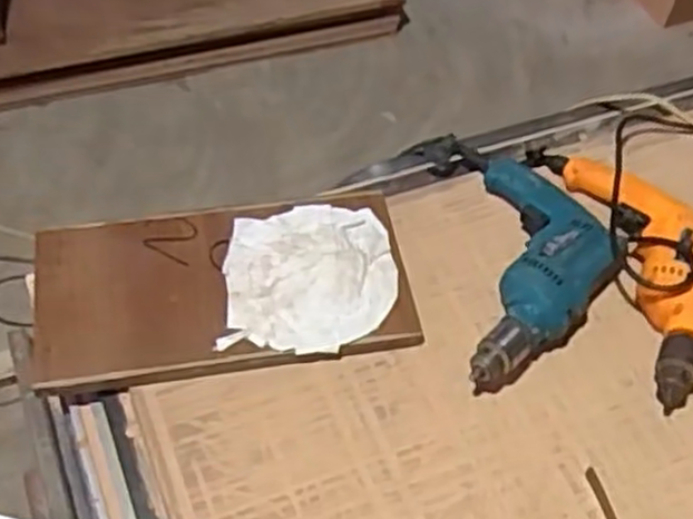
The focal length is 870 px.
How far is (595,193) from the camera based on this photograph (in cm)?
98.3

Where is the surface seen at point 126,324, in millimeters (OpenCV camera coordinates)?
(-216, 64, 852)

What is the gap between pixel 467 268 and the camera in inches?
36.82

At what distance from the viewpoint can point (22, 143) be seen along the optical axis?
1959 millimetres

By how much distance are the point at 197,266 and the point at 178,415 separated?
6.58 inches

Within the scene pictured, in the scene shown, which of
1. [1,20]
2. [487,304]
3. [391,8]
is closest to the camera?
[487,304]

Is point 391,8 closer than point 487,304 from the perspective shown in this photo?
No

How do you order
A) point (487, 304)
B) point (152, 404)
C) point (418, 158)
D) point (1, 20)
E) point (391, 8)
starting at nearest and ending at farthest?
1. point (152, 404)
2. point (487, 304)
3. point (418, 158)
4. point (1, 20)
5. point (391, 8)

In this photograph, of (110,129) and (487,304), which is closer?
(487,304)

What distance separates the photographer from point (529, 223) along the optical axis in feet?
3.118

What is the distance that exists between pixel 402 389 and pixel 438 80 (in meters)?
1.344

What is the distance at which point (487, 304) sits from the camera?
0.904 meters

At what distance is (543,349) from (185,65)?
138.2cm

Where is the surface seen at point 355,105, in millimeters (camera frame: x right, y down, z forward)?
(22, -356, 2013)

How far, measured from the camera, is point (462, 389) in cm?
84.7

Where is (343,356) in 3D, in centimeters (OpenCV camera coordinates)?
(-0.3, 9.7, 85.9)

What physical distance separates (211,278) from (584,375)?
1.293 feet

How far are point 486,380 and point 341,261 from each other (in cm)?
20.1

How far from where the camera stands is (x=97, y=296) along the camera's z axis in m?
0.868

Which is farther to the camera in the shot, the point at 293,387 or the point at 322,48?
the point at 322,48

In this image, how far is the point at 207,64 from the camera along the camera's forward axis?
2106 millimetres

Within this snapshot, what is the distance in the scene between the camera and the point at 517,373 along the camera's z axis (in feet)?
2.839

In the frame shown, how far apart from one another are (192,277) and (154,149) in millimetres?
1187
